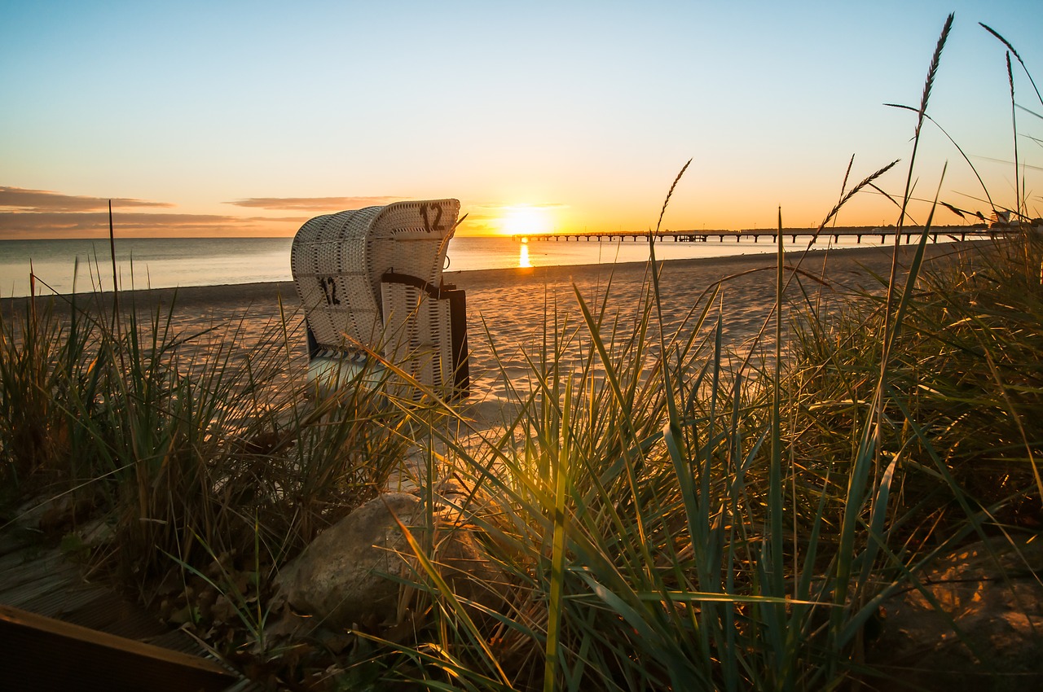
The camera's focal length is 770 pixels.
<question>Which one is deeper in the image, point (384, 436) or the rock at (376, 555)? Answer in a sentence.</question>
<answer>I'd go with point (384, 436).</answer>
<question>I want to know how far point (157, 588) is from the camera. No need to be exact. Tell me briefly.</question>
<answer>2.0 meters from the camera.</answer>
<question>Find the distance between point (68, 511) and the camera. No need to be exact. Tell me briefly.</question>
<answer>Somewhere near 2.3 meters.</answer>
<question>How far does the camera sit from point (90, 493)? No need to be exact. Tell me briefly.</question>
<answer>Roughly 2.3 meters.</answer>
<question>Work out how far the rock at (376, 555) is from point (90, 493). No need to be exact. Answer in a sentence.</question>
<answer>My estimate is 1.0 meters.</answer>
